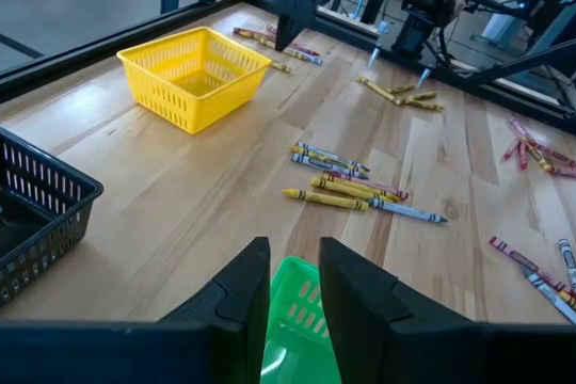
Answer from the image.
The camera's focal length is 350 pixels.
Please say if the yellow plastic bin at pixel (194, 73) is on the left or right of the tool.
Left.
Please say if the red crayon at pixel (555, 283) is on the left or right of the tool.
Right.
Please say if the black bin at pixel (10, 198) is on the left or right of the tool.
Left.
